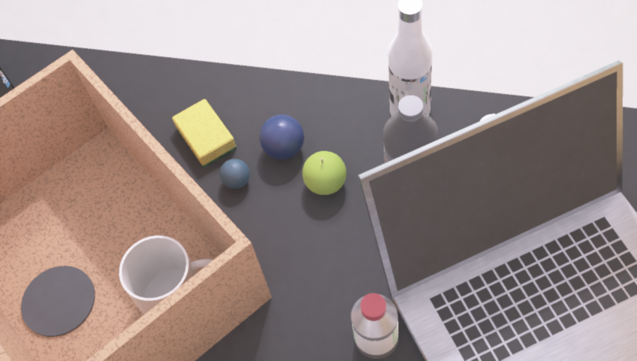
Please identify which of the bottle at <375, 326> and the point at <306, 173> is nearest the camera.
the bottle at <375, 326>

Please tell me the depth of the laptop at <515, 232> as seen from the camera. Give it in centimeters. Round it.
111 cm

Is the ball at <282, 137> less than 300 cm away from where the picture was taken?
yes

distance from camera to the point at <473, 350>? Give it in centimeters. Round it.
105 cm

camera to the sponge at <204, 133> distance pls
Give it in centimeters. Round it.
123 cm

